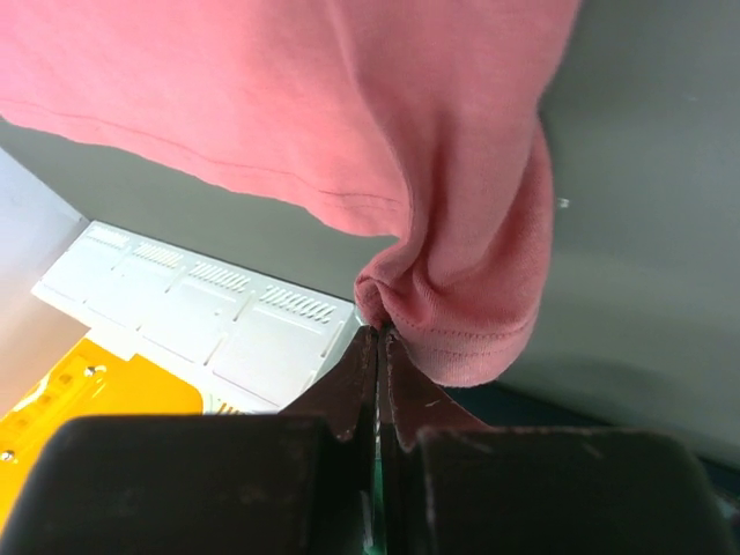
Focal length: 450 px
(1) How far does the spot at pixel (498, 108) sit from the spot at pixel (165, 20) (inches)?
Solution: 4.4 in
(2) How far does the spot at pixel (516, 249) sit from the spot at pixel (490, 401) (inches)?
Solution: 7.1 in
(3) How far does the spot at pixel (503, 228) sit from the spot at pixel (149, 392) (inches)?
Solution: 15.7 in
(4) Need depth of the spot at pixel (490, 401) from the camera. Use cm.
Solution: 28.9 cm
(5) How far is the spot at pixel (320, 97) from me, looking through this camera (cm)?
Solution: 14.0 cm
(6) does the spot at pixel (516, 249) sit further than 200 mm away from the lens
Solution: no
